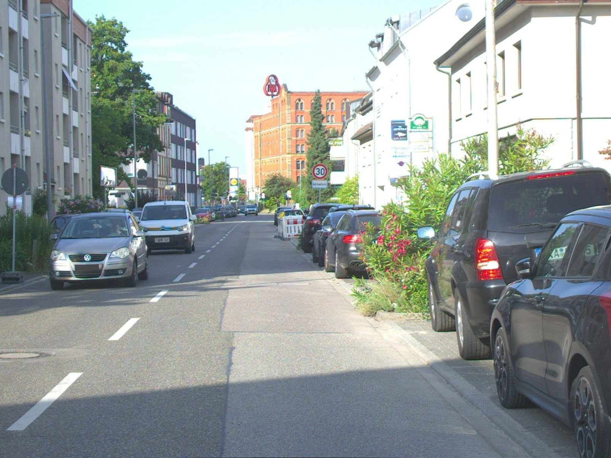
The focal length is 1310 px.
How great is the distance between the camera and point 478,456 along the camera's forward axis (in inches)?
317

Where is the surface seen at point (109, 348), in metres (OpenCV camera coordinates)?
(-2.07, 1.26, 13.80)

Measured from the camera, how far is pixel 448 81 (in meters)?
61.1

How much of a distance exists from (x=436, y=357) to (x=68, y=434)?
5.26 metres

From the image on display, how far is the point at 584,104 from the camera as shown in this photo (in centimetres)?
3522

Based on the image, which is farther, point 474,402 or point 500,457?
point 474,402

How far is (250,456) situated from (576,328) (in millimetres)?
2163

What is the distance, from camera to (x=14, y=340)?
14882 mm

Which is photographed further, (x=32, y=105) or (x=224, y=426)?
(x=32, y=105)

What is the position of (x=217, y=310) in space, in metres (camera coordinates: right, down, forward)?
(-1.27, 1.17, 18.93)

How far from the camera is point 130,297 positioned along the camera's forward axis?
21.4 metres

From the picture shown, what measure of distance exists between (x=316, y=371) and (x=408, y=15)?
2221 inches

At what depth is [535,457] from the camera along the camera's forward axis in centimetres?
810

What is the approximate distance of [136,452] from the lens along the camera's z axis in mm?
8081

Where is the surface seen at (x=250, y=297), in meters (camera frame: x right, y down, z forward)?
(-0.89, 1.10, 21.27)

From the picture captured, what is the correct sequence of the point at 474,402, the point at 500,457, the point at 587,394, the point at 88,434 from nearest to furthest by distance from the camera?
the point at 587,394 → the point at 500,457 → the point at 88,434 → the point at 474,402

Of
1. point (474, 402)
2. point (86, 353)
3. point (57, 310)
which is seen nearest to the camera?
point (474, 402)

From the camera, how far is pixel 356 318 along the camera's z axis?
17690 millimetres

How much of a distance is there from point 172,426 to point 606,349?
131 inches

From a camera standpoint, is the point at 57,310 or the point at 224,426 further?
the point at 57,310

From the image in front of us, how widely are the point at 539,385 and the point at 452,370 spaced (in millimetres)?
3185

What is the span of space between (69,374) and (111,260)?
1315 cm

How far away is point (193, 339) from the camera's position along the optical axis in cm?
1479
